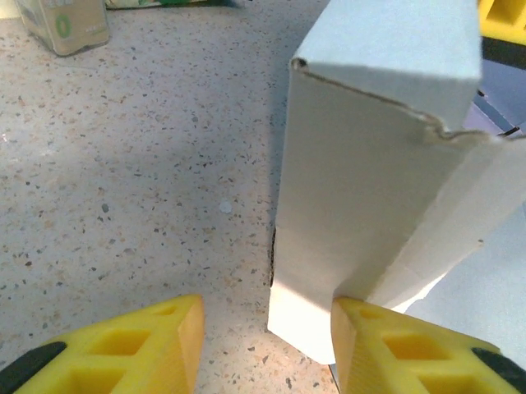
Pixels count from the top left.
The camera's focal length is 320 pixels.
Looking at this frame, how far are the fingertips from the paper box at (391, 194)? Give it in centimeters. roughly 5.4 cm
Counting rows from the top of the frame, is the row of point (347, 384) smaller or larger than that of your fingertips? larger
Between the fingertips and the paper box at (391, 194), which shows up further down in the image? the fingertips
